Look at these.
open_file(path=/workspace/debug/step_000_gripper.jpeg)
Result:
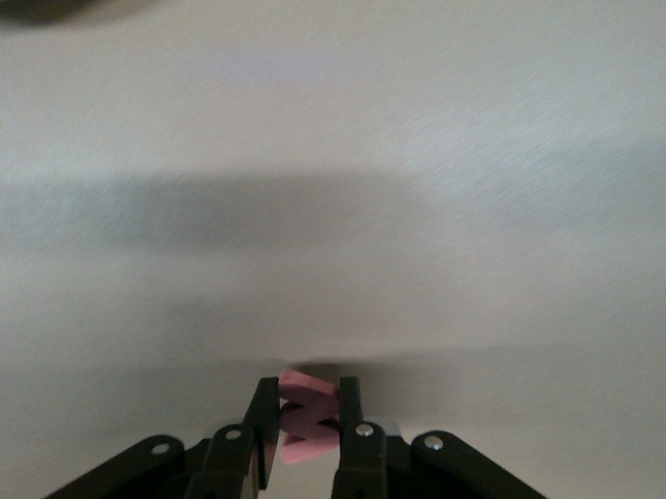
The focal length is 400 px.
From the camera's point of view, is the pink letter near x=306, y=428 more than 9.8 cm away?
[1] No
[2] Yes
[2] Yes

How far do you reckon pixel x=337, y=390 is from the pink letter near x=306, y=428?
1.8 cm

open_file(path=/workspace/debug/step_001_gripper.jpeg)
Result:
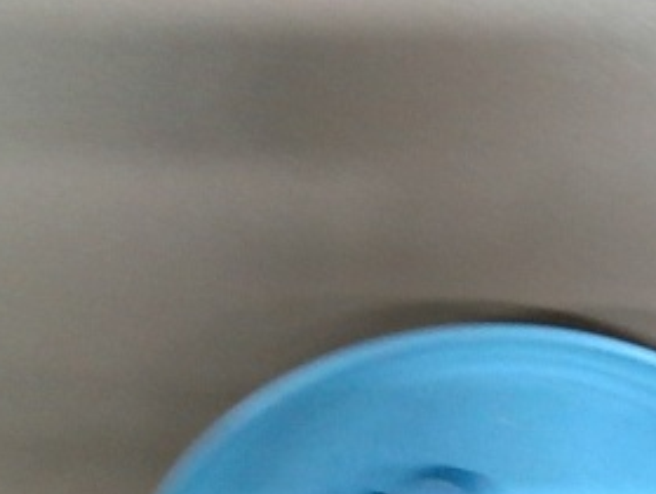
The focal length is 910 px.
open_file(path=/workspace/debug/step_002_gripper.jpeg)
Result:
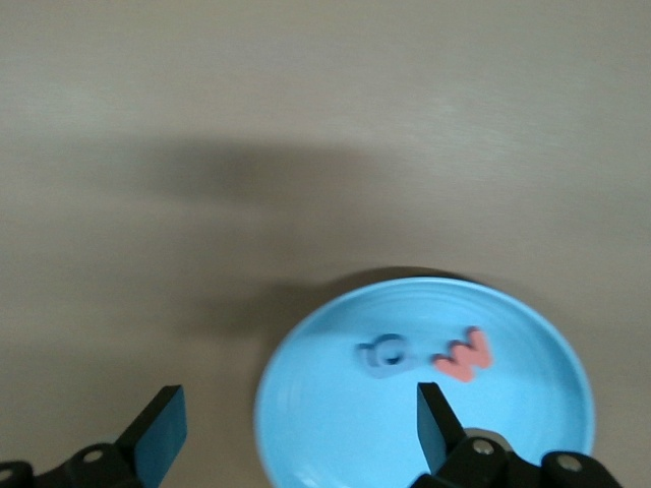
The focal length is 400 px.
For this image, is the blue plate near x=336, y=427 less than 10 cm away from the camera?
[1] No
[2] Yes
[1] No

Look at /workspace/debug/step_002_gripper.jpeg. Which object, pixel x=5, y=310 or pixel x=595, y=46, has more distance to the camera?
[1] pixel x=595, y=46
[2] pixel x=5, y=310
[2] pixel x=5, y=310

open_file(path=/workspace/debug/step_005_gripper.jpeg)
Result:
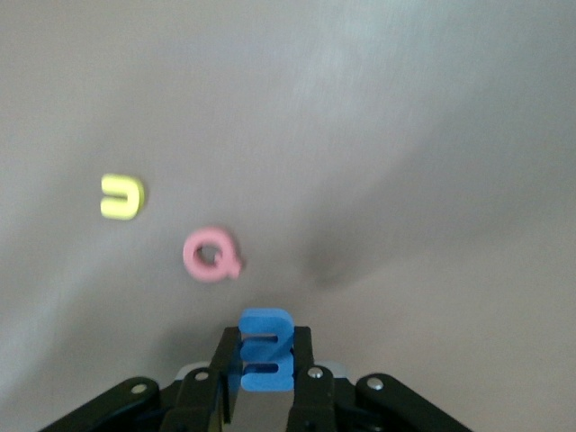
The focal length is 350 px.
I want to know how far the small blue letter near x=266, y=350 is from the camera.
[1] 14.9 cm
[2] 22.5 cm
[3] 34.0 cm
[1] 14.9 cm

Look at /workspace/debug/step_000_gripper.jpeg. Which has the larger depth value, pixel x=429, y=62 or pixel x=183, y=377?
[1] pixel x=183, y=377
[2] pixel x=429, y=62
[1] pixel x=183, y=377

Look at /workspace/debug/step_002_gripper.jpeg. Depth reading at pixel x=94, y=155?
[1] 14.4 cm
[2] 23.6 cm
[2] 23.6 cm

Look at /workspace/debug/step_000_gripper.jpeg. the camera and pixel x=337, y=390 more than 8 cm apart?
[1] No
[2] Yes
[2] Yes

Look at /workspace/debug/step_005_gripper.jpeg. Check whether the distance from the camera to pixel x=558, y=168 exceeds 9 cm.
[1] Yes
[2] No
[1] Yes

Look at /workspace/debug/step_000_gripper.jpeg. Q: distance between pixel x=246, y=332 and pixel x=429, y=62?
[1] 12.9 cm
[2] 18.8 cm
[1] 12.9 cm

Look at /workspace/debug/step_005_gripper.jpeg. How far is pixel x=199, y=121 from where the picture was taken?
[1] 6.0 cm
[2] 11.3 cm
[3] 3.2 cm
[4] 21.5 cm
[4] 21.5 cm

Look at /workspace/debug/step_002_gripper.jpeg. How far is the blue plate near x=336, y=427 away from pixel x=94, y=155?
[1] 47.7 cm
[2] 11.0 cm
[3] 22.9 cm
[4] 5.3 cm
[3] 22.9 cm

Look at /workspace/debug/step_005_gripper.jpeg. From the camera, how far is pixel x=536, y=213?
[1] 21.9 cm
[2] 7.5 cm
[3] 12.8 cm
[1] 21.9 cm

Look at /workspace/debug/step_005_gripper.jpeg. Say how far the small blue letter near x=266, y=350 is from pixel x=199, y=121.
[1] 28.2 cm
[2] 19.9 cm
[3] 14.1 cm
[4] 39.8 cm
[3] 14.1 cm

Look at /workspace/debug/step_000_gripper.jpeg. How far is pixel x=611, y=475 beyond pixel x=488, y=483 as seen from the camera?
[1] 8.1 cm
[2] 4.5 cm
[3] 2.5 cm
[1] 8.1 cm

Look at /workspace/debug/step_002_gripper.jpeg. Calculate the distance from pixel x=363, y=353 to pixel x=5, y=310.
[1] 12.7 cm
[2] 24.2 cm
[2] 24.2 cm

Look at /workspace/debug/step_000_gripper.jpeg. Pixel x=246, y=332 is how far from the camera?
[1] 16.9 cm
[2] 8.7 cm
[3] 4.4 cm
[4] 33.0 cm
[1] 16.9 cm

